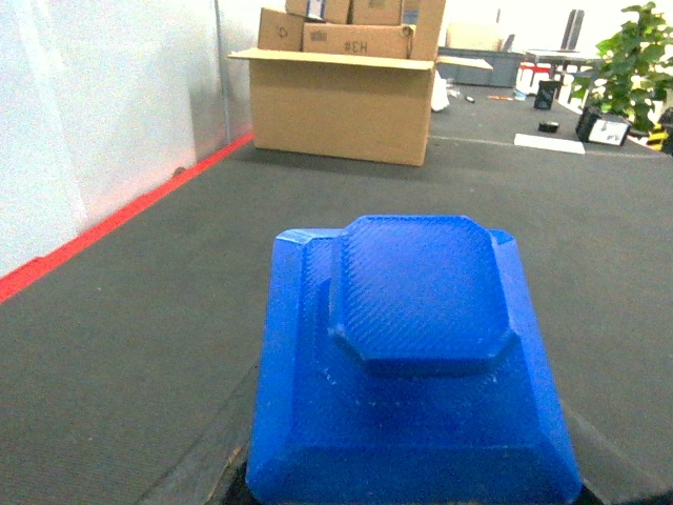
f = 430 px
In this image, which is closer: point 48,174 or point 372,26? Format: JSON Answer: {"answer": "point 48,174"}
What distance is point 150,247 from the camera at? Report lengths in cm. Format: JSON Answer: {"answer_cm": 66.0}
What's the distance to point 365,65 from the camera position? Report lengths in cm. Format: JSON Answer: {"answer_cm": 90.5}
